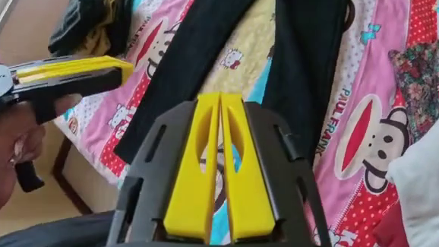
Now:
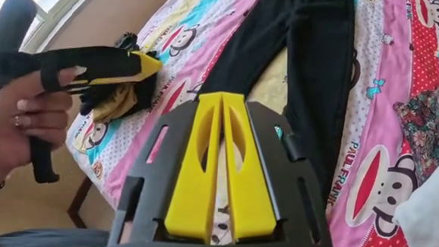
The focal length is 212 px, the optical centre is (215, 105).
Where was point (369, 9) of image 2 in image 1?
out of view
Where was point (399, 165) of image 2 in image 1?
[392, 117]
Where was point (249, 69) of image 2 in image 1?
[233, 5]
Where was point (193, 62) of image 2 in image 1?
[171, 0]
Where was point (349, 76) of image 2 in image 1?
[343, 17]
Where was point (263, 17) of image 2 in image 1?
out of view
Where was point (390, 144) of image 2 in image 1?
[382, 94]
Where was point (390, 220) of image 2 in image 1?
[383, 175]
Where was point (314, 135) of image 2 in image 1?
[303, 79]
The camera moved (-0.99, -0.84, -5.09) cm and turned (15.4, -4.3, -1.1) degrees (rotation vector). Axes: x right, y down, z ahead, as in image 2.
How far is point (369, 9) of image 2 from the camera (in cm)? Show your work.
In image 1: out of view, so can't triangulate
Estimated depth ≈ 64.4 cm
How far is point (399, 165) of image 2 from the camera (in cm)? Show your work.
In image 1: (392, 117)
Lens distortion: too large to triangulate
Estimated depth ≈ 38.9 cm
